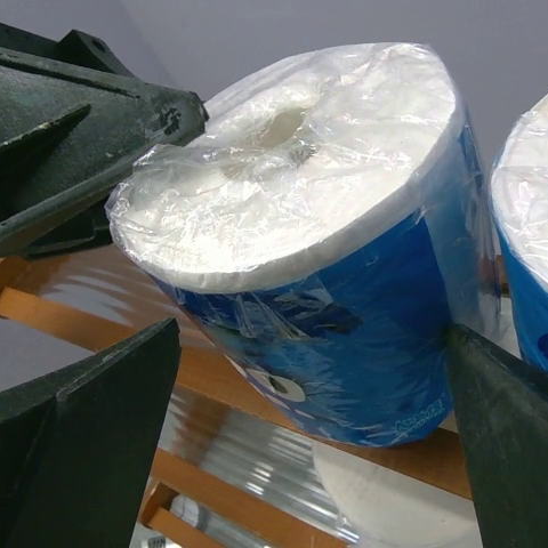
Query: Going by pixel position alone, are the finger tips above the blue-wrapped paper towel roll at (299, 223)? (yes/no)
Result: no
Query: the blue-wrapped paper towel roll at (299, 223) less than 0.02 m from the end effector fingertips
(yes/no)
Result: no
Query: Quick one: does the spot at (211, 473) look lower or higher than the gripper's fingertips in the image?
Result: lower
